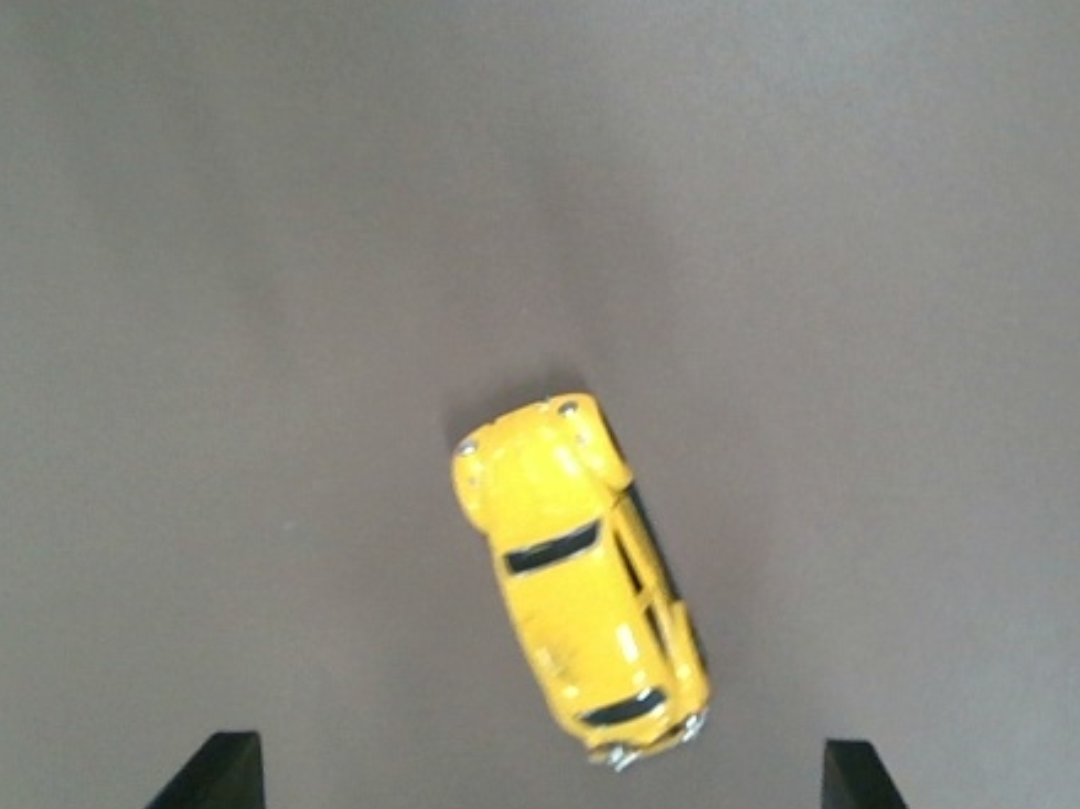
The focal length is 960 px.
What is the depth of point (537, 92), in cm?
27.6
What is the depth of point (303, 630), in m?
0.307
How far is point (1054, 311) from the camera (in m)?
0.268
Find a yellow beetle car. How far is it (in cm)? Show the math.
Location: (544, 480)
Edge pixels: (513, 410), (660, 751)
Size in pixels = √((660 − 513)² + (751 − 410)²) = 371 px
True size ≈ 11.1 cm
Depth = focal length × true size ÷ size in pixels = 960 × 11.1 ÷ 371 = 28.7 cm
